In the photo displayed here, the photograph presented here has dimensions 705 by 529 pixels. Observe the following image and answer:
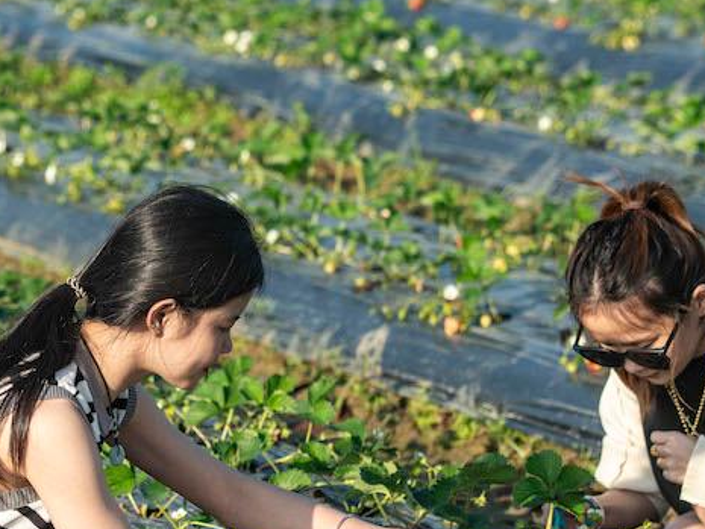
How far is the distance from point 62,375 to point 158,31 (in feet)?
19.7

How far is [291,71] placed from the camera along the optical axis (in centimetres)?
818

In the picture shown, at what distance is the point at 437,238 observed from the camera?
6090 mm

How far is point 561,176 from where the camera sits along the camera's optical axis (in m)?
6.97

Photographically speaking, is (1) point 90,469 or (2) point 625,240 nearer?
(1) point 90,469

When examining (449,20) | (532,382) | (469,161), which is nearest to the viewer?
(532,382)

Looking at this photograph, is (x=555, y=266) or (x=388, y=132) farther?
(x=388, y=132)

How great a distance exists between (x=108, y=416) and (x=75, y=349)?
0.52 feet

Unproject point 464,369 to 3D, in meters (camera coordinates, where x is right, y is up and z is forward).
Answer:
(0.29, -0.27, 5.23)

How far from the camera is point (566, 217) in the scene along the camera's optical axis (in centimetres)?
640

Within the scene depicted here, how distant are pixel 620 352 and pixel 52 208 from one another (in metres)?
3.24

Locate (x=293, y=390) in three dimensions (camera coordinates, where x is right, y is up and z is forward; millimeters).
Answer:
(-161, -341, 5452)

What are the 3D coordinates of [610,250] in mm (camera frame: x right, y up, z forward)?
(466, 25, 3682)

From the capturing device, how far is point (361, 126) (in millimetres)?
7664

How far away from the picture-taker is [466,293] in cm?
545

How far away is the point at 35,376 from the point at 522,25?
239 inches

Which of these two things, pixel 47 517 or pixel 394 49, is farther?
pixel 394 49

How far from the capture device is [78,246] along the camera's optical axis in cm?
638

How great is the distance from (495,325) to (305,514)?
1914 millimetres

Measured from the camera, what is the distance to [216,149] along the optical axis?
719 cm

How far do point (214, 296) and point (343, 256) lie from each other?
2756 mm

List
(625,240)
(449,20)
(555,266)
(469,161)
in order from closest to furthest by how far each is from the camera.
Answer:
(625,240), (555,266), (469,161), (449,20)

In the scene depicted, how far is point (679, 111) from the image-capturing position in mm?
7280
